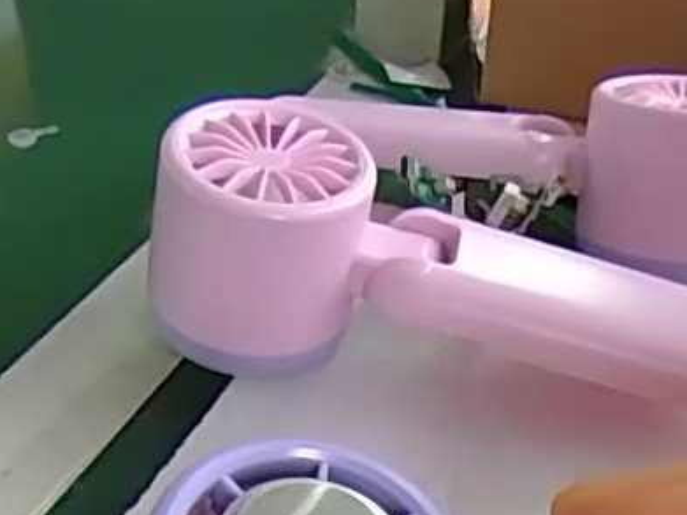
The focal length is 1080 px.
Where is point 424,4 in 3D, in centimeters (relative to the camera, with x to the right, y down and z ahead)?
(3.4, -10.6, 45.8)

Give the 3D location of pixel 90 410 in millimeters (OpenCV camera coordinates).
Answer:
(-69, 42, 295)

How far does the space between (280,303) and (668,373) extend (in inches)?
3.93

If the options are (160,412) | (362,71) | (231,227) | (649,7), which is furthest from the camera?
(362,71)

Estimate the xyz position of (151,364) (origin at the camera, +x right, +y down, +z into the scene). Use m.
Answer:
(-0.055, 0.031, 0.314)

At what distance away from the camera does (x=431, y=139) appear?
34.8 cm

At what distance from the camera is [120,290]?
0.328 meters

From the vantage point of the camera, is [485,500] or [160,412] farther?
[160,412]

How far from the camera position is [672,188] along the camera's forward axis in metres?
0.313

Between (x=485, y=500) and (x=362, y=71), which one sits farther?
(x=362, y=71)

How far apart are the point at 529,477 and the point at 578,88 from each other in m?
0.200

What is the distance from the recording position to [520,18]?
16.12 inches

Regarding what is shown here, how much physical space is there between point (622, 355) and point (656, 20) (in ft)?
0.559

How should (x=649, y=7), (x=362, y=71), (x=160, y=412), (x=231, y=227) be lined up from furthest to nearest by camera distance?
(x=362, y=71)
(x=649, y=7)
(x=160, y=412)
(x=231, y=227)

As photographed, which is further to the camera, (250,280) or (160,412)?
(160,412)

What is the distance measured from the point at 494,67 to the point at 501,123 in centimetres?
8.0

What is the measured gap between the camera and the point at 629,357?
274mm

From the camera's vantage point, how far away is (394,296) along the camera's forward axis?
0.903ft

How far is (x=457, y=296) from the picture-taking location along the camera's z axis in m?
0.275

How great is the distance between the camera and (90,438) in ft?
0.941

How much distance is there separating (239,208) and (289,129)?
1.72 inches

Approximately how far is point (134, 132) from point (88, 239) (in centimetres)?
64.2

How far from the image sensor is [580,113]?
431mm
